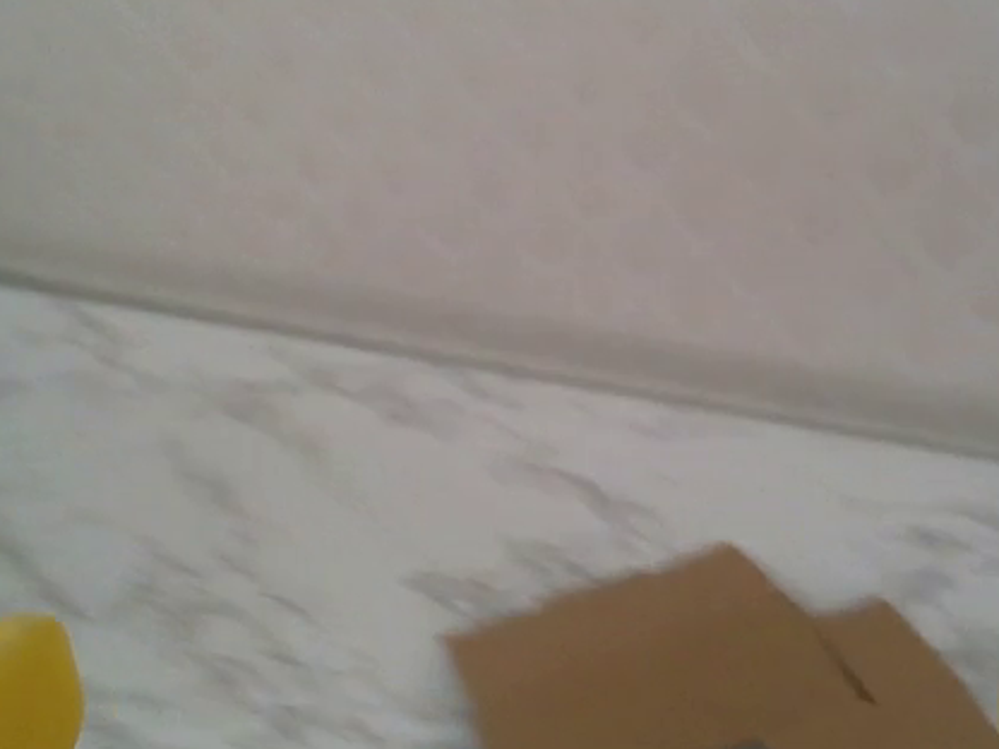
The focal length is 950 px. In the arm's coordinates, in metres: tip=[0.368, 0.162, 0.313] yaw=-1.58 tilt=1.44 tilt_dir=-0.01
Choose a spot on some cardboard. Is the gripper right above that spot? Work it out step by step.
Cardboard: at (676, 721)
Spot straight below the gripper: below the picture
Error right in the picture ≈ 0.041 m
Error up in the picture ≈ 0.186 m
Picture right, in the arm's axes = (cos(yaw), sin(yaw)) = (cos(-1.58), sin(-1.58)) = (-0.009, -1.000)
Picture up, in the arm's axes = (-sin(yaw), cos(yaw)) = (1.000, -0.009)
Move = error right · picture right + error up · picture up = 0.041 · (-0.009, -1.000) + 0.186 · (1.000, -0.009) = (0.186, -0.043) m
Goal = tip + move = (0.368, 0.162) + (0.186, -0.043) = (0.554, 0.119) m
Length of the move = √(0.186² + (-0.043)²) = 0.191 m
Lined up (within 0.02 m)? 0.191 ≥ 0.02, so no
